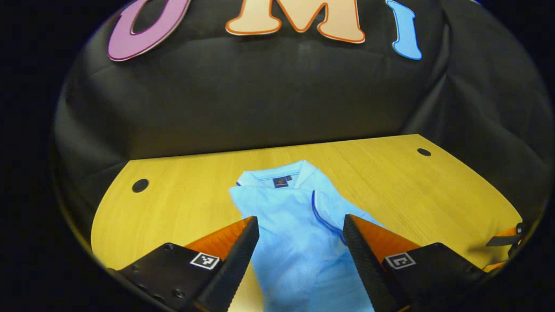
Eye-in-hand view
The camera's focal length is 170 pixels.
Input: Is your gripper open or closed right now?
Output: My gripper is open, with a gap between its two fingers.
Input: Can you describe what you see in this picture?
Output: A light blue collared garment lies on a yellowish wood-look table between two gripper fingers, with a black covering behind it that has large colorful letters on it.
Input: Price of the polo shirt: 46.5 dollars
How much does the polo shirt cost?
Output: 46.5 dollars
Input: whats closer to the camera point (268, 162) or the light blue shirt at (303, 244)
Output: The light blue shirt at (303, 244)
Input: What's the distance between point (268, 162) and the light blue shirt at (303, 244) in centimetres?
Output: 23.5 cm
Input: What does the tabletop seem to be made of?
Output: It seems to be made of wood or a wood-look laminate.
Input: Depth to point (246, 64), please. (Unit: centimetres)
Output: 31.2 cm
